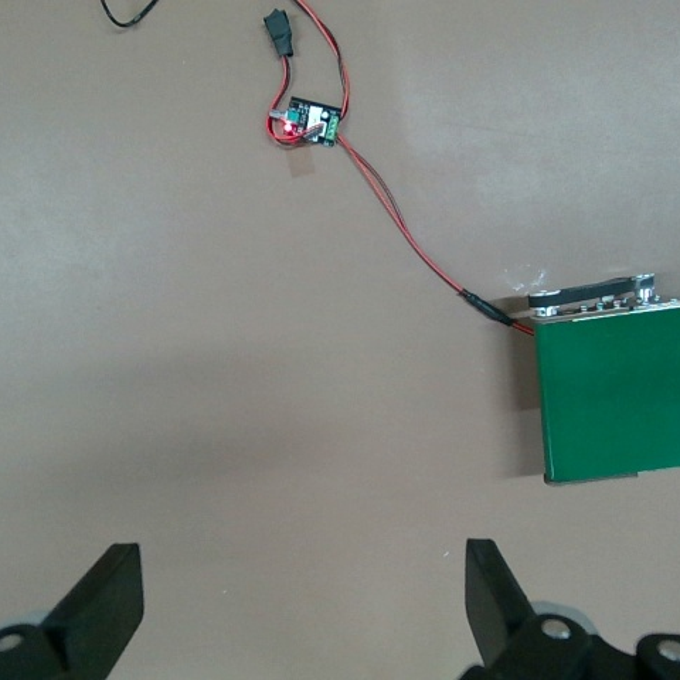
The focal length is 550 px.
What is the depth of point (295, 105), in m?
0.508
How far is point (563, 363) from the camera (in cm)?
48.7
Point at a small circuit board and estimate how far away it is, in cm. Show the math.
Pixel: (306, 114)
Endpoints: (286, 115), (337, 128)
Size in the image = sqrt((337 - 286)^2 + (128 - 115)^2) = 53 px
Actual size: about 4.9 cm
Distance = focal length * actual size / size in the image = 550 * 4.9 / 53 = 50.8 cm
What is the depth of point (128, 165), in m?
0.531
